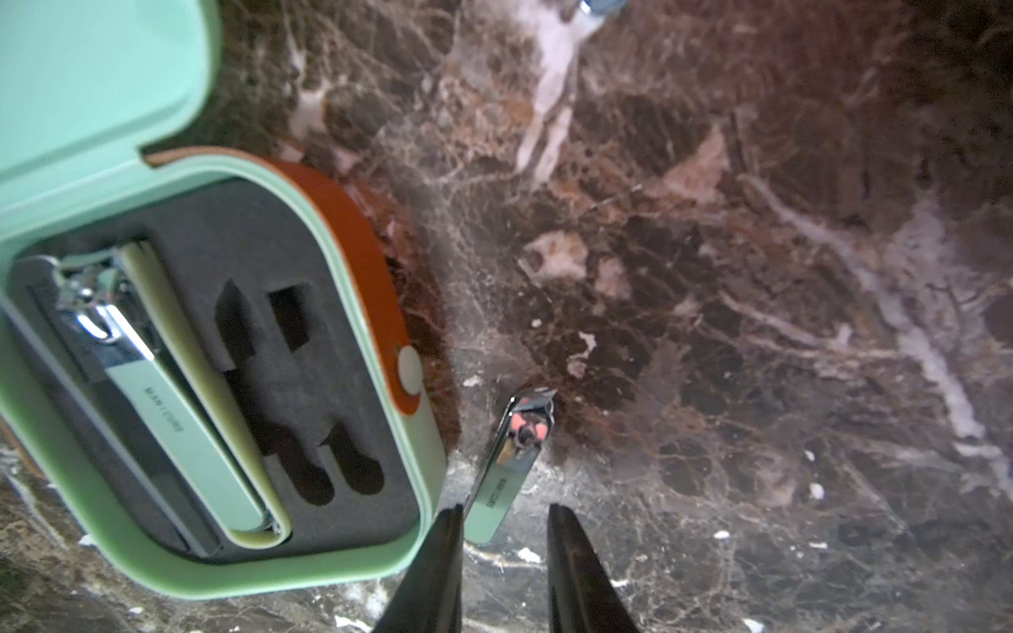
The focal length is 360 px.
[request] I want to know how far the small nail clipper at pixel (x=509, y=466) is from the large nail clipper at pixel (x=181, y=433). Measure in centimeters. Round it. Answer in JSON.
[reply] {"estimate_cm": 9}
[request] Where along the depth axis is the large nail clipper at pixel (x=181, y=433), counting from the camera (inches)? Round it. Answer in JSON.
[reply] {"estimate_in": 4}
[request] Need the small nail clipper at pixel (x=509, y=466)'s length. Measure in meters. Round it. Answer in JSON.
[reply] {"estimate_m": 0.05}
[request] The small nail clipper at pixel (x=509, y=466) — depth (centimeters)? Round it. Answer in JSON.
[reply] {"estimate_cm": 10}
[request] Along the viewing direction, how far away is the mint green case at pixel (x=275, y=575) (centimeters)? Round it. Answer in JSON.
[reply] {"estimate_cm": 11}
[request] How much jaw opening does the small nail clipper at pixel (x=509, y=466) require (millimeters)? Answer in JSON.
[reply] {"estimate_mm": 13}
